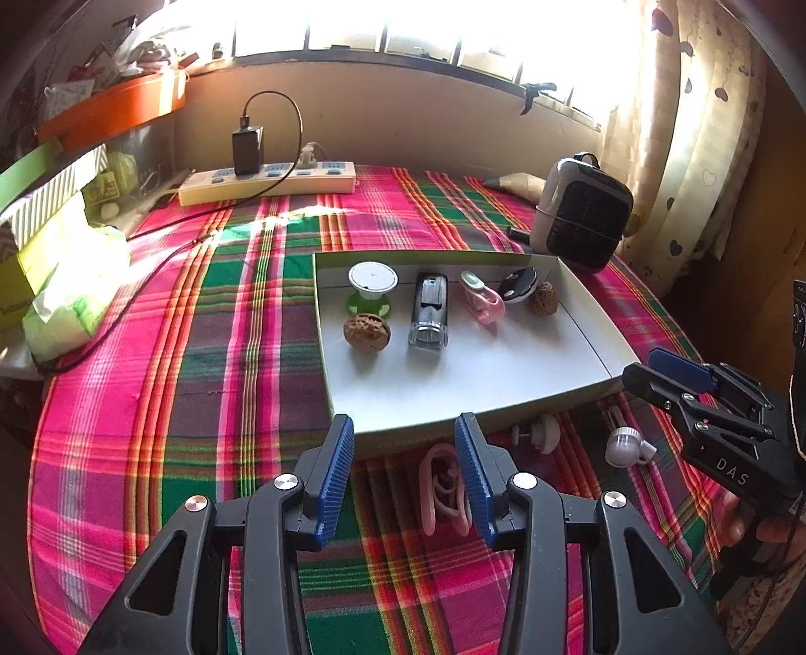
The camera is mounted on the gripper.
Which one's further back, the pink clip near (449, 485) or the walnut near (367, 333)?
The walnut
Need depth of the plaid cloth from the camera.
~0.167 m
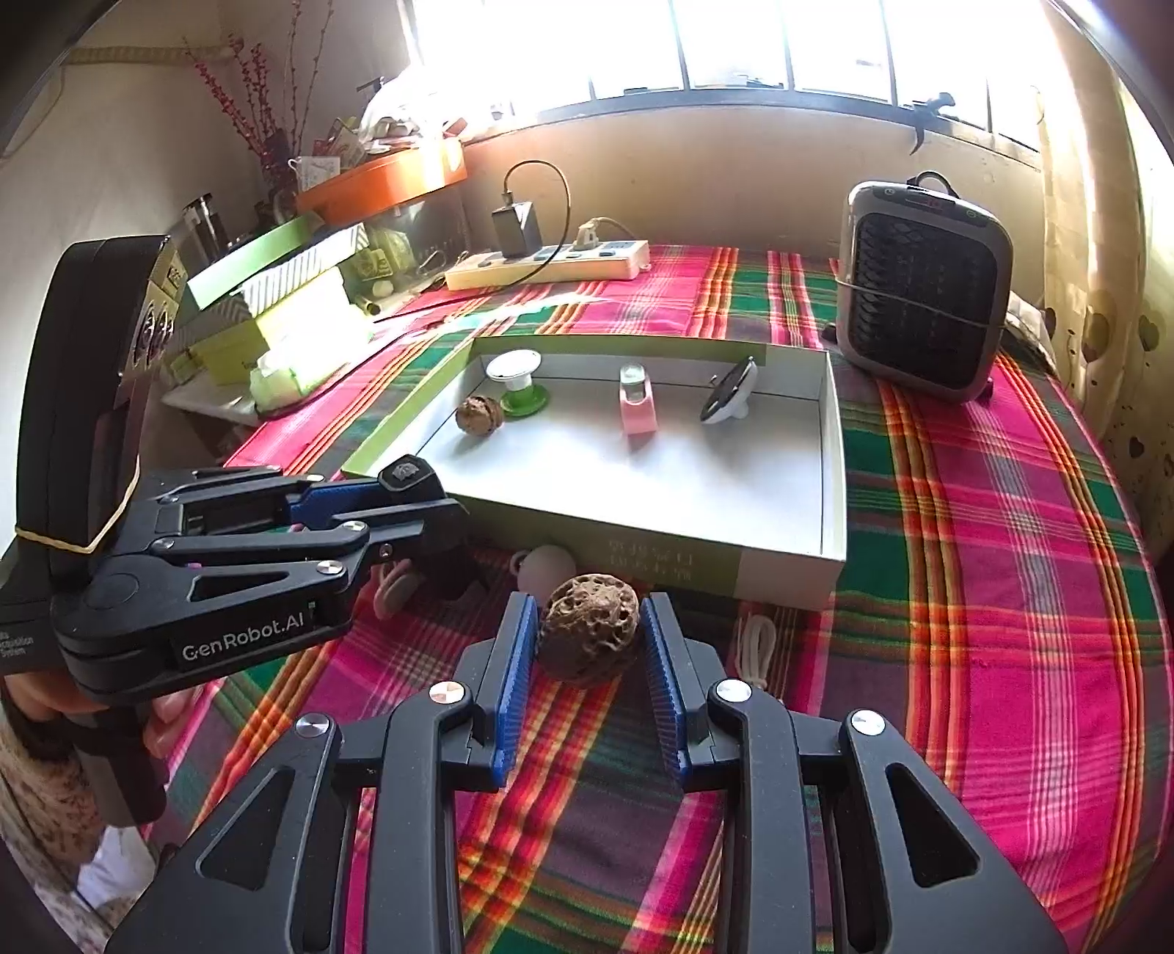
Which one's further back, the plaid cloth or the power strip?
The power strip
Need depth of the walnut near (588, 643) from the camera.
~0.104 m
